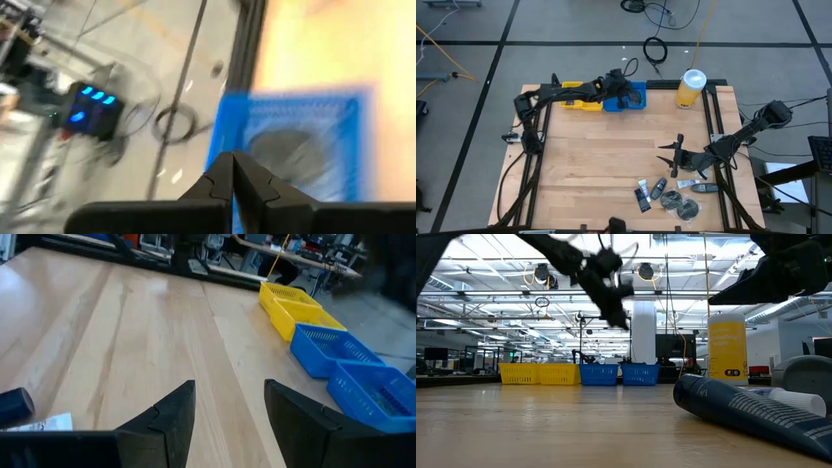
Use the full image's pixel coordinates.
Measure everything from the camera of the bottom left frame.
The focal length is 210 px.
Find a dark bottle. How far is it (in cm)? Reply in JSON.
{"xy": [13, 404], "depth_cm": 18.6}
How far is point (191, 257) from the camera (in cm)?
61.3
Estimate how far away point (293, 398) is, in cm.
8.0
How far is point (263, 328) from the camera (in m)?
0.505
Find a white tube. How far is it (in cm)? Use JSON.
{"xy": [47, 422], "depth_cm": 19.5}
